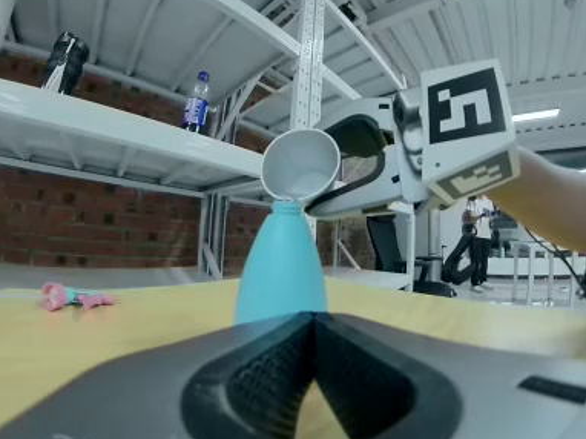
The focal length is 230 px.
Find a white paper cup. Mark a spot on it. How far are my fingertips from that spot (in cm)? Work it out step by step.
Where the fingertips would meet: at (332, 305), depth ≈ 11.0 cm
White paper cup: at (302, 160), depth ≈ 23.8 cm
Forward = object depth - fingertip depth = 23.8 - 11.0 = 12.8 cm
Right of the fingertips ≈ -2.2 cm
Down from the fingertips ≈ -9.3 cm
Straight-line distance = sqrt(forward^2 + right^2 + down^2) = sqrt(12.8^2 + (-2.2)^2 + (-9.3)^2) = 16.0 cm
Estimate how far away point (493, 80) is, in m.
0.12
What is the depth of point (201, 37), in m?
0.61
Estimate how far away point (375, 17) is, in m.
1.73
